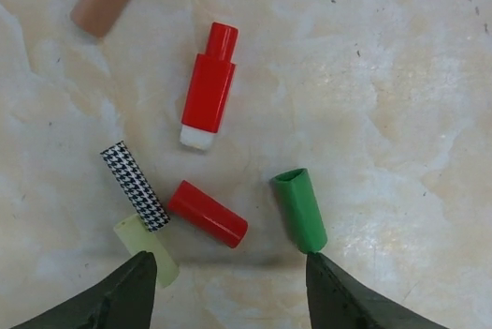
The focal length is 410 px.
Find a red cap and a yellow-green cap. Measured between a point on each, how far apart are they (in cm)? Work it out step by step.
Red cap: pixel (192, 204), depth ≈ 15.2 cm
Yellow-green cap: pixel (139, 240), depth ≈ 15.6 cm
Offset in the image plane ≈ 2.5 cm
Depth offset = 15.6 − 15.2 = 0.4 cm
Total distance = √(offset in the image plane² + depth offset²) = √(2.5² + 0.4²) = 2.5 cm
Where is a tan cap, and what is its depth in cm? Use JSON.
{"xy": [100, 5], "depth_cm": 12.8}
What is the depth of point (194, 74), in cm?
13.2
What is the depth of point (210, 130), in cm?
13.6
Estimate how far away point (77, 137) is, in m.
0.152
